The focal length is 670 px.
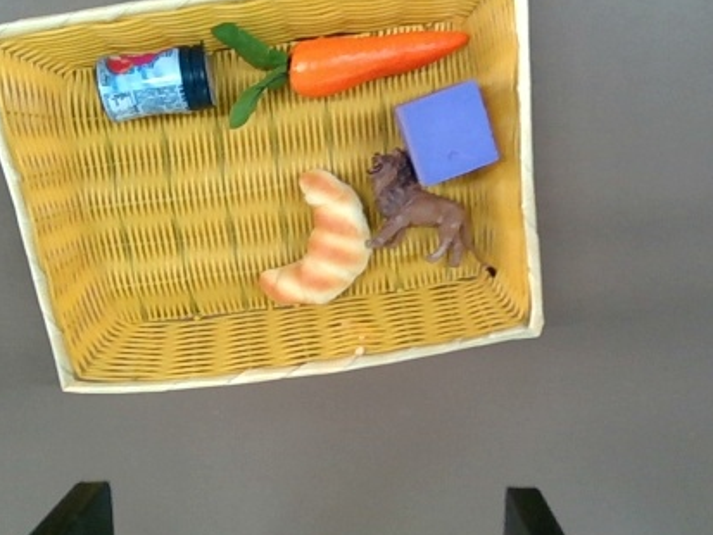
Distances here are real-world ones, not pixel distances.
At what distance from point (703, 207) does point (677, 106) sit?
9.2 cm

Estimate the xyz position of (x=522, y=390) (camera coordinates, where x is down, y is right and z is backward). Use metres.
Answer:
(0.113, 0.152, -0.613)

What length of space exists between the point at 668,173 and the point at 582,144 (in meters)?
0.081

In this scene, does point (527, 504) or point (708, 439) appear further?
point (708, 439)

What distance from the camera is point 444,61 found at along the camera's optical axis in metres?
0.531

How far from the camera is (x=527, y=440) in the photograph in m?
0.628

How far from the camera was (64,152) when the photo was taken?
52.8cm

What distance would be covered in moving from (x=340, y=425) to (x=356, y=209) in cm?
21.0

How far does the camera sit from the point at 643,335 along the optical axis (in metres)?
0.602

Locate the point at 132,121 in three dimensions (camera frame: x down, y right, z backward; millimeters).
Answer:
(-116, -178, -529)

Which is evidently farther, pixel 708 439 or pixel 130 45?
pixel 708 439

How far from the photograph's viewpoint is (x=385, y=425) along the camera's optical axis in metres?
0.618

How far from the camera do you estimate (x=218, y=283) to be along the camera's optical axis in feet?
1.879

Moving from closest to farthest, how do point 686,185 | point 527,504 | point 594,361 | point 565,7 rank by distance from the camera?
point 527,504
point 565,7
point 686,185
point 594,361

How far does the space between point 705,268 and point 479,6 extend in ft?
1.005

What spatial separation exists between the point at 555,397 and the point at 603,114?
25.7 cm

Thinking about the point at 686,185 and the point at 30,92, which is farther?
the point at 686,185

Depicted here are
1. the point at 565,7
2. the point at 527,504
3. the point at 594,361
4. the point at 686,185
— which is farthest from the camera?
the point at 594,361

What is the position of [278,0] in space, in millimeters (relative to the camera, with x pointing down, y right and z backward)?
(-187, -54, -464)

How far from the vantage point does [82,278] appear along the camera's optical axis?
548mm

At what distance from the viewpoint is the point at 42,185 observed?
508 millimetres

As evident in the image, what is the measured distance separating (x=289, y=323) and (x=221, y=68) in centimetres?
21.5

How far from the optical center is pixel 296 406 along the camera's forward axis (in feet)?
1.997
